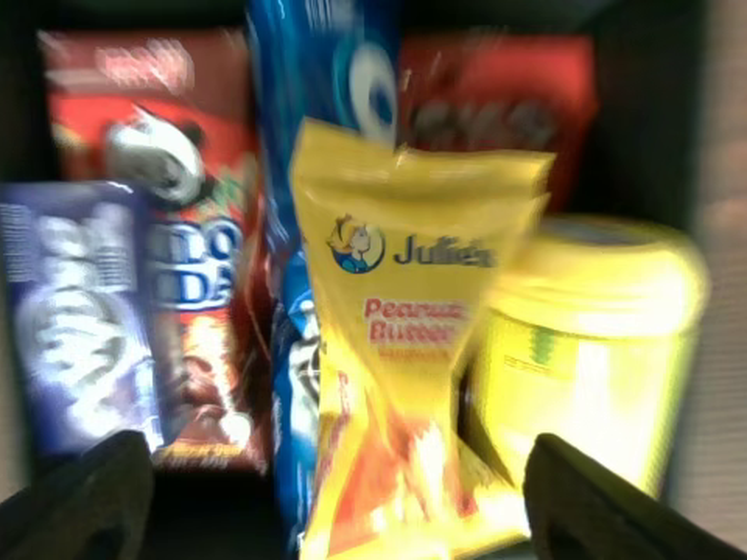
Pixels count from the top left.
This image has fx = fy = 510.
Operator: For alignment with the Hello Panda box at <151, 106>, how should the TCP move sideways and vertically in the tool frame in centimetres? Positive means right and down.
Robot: (-5.1, -5.4)
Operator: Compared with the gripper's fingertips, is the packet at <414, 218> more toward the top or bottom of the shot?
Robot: top
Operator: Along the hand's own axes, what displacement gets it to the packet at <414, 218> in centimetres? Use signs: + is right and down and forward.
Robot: (2.0, -3.2, 4.5)
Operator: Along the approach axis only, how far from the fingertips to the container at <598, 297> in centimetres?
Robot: 3.9
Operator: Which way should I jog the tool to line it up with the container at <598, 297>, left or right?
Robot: right
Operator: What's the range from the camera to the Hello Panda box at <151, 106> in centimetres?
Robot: 14.4
